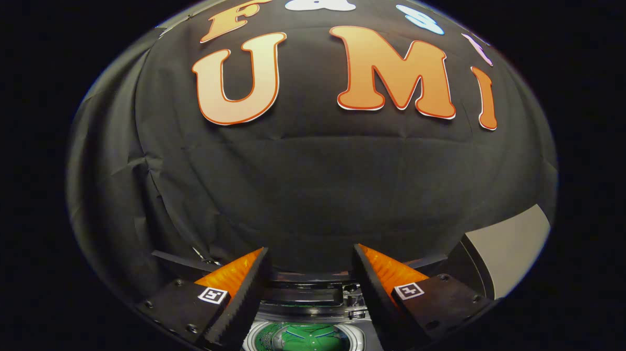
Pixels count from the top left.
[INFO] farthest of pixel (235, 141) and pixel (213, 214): pixel (213, 214)
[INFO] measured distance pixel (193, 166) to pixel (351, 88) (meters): 0.603
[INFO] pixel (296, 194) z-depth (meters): 0.523
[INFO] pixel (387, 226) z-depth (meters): 0.544
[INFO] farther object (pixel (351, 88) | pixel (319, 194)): pixel (319, 194)
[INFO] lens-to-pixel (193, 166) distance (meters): 0.505
